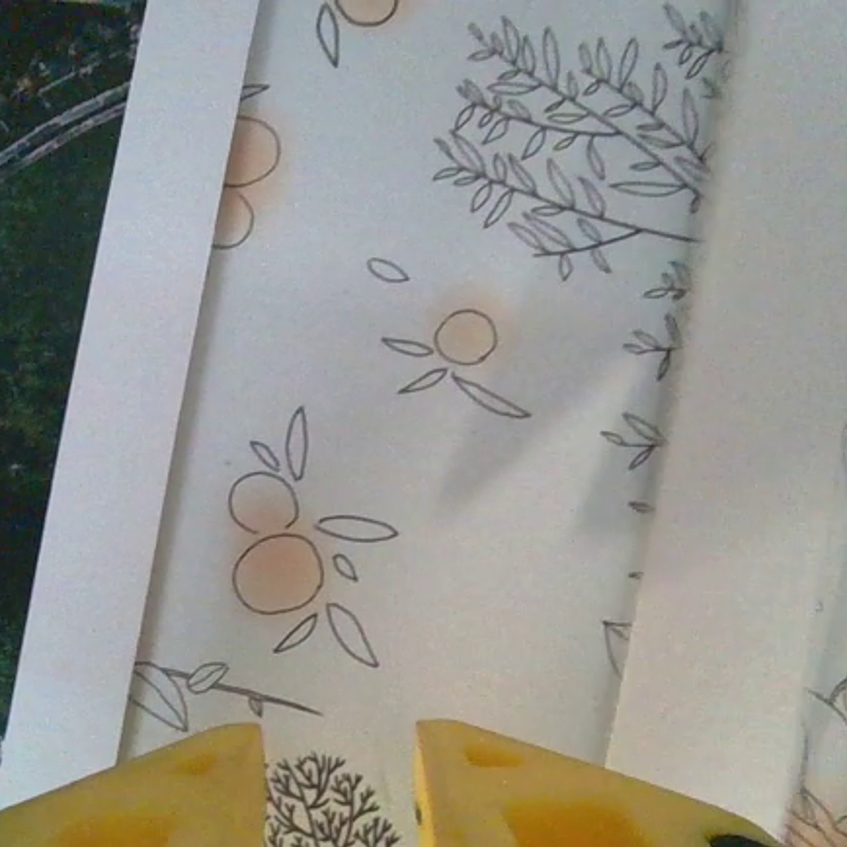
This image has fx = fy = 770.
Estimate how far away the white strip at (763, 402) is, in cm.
10.3
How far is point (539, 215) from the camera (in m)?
0.11
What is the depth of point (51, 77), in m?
0.11
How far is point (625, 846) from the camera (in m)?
0.07
